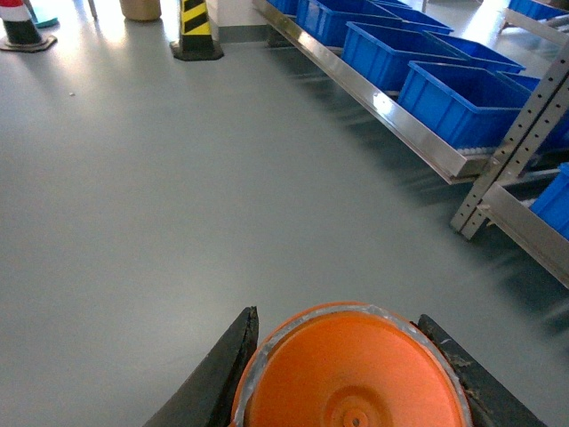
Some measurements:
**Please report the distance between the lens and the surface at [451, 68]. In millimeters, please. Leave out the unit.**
1515

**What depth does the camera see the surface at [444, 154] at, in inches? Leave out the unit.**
50.2

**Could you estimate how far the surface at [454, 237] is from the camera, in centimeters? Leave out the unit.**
150.0

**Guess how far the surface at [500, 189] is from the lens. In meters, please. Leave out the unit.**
1.116

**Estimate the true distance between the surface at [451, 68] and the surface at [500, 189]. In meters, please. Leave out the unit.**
0.683

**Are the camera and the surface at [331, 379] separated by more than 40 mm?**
Yep.

